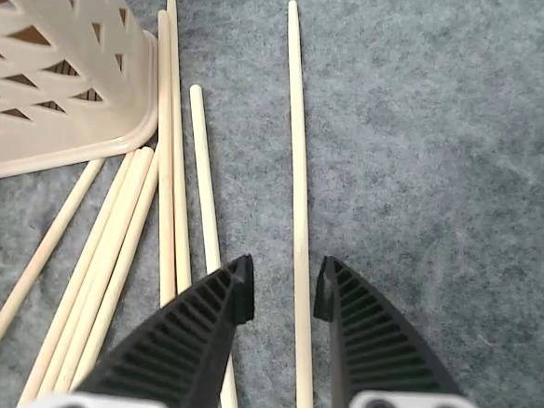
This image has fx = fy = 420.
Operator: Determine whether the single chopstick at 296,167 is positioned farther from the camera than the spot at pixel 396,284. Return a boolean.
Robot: True
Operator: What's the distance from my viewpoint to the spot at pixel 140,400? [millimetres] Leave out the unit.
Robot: 77
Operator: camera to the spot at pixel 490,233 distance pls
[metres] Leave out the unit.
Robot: 0.156
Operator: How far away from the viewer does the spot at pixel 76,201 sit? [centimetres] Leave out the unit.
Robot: 19.6
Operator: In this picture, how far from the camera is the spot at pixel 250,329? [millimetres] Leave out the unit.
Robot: 163
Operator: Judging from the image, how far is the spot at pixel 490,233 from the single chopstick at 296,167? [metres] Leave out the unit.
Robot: 0.080
